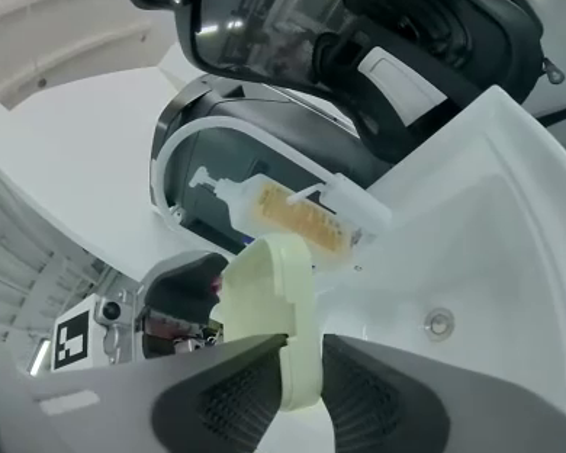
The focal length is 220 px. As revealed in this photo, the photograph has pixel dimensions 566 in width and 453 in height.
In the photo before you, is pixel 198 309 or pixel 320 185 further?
pixel 320 185

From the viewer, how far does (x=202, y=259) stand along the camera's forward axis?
0.655ft

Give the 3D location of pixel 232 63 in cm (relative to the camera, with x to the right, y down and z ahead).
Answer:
(-12.4, -37.8, 43.8)

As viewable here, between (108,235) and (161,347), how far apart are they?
0.709m

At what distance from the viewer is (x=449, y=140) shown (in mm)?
245

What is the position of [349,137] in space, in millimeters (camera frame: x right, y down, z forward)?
(235, -326, 735)

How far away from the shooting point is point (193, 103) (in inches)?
22.06

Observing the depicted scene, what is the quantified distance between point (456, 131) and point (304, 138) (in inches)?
18.01

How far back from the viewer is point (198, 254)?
0.206m

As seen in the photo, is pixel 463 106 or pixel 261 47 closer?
pixel 463 106

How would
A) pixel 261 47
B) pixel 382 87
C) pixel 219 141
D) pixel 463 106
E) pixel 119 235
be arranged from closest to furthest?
pixel 463 106 < pixel 382 87 < pixel 261 47 < pixel 219 141 < pixel 119 235

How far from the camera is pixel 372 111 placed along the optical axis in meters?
0.443

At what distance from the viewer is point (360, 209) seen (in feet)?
1.044

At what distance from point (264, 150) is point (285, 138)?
0.248 feet

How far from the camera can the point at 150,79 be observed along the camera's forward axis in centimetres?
228.2

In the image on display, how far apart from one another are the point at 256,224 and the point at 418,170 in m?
0.267

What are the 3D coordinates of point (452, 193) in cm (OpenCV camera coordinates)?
(21.3, -4.2, 22.8)

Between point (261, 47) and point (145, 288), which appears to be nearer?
point (145, 288)

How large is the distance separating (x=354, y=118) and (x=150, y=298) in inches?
22.46

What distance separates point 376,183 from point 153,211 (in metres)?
0.812

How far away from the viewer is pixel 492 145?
0.180 m

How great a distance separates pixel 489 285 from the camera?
0.233 meters

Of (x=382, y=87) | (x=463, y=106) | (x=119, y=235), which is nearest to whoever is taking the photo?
(x=463, y=106)
